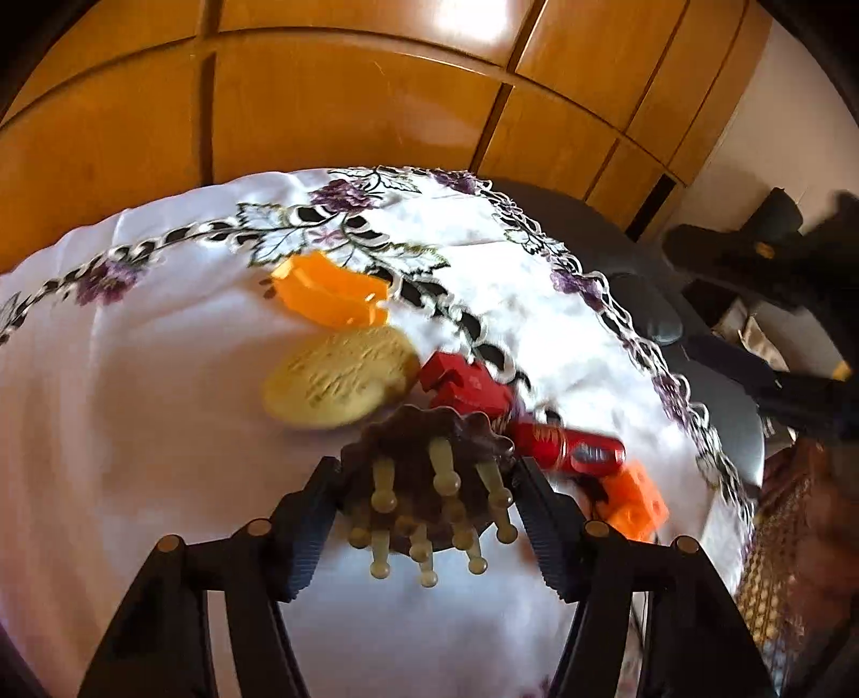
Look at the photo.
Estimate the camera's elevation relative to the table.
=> The camera is at 5.3 inches.
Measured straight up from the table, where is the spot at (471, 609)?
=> Its height is 0.0 inches.
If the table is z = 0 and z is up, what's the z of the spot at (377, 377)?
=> It's 0.8 inches up.
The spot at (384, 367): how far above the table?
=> It's 0.8 inches up.
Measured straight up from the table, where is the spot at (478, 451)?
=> It's 1.9 inches up.
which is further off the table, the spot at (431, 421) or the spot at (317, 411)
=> The spot at (431, 421) is higher.
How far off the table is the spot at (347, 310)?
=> It's 0.6 inches up.
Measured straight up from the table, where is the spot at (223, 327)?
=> It's 0.0 inches up.
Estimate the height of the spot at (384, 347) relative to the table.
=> It's 0.8 inches up.
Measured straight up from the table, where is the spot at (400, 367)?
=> Its height is 0.7 inches.
